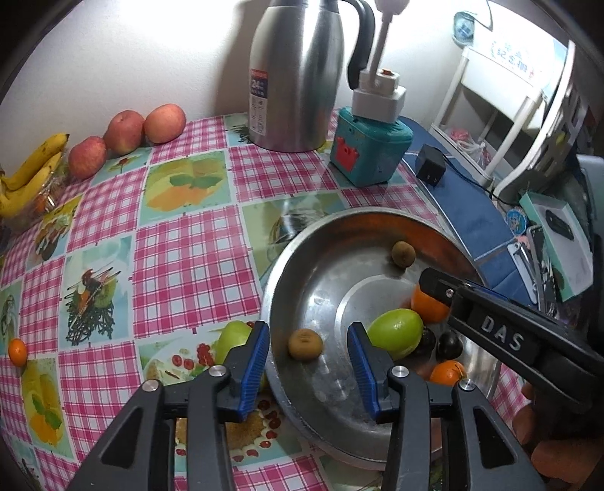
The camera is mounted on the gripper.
Looking at the image, the teal box at x=370, y=151 is positioned relative to the steel kettle in this vertical direction: down.
Pushing the brown kiwi to the teal box at x=370, y=151 moves it, in depth from the camera, farther
Toward the steel kettle, the steel bowl at x=287, y=264 must move in the image in this vertical direction: up.
Toward the brown kiwi, the teal box at x=370, y=151 must move in the image in this vertical direction: down.
